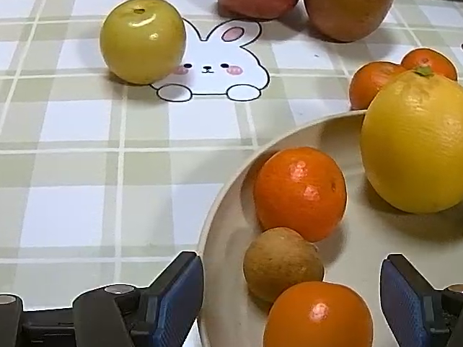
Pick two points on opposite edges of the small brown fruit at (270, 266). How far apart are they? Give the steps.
Actual span ~ 2.6 cm
Opposite edges: (245, 279), (313, 245)
Apparent span = sqrt((313 - 245)**2 + (279 - 245)**2) = 76 px
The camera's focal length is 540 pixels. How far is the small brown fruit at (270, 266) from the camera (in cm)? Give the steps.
Distance = focal length * actual span / apparent span = 540 * 2.6 / 76 = 18.5 cm
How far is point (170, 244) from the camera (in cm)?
20.7
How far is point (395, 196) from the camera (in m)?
0.209
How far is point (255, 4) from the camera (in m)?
0.325
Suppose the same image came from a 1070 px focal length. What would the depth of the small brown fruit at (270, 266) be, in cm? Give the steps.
Distance = focal length * actual span / apparent span = 1070 * 2.6 / 76 = 36.6 cm
